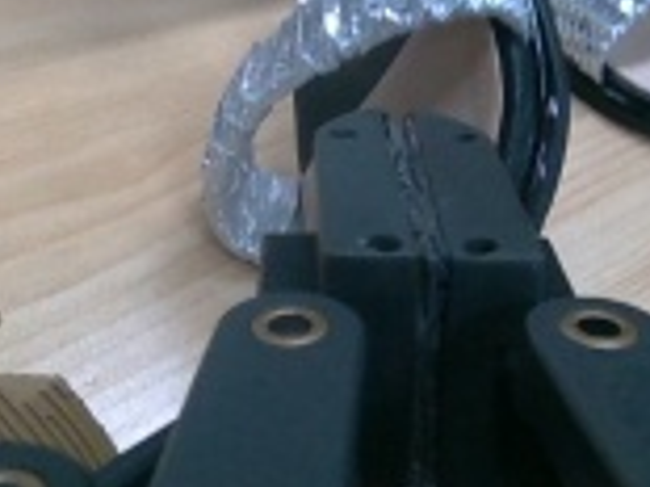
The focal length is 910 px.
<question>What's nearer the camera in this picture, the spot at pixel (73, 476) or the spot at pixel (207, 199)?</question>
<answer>The spot at pixel (73, 476).</answer>
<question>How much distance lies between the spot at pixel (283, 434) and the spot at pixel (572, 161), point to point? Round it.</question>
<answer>Roughly 0.26 meters.</answer>
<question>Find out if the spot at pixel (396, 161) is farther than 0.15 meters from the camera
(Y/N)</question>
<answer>N.</answer>
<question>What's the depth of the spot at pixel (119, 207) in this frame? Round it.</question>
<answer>Roughly 0.24 meters.</answer>
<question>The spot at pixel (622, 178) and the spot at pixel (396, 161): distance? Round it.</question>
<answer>Roughly 0.22 meters.</answer>
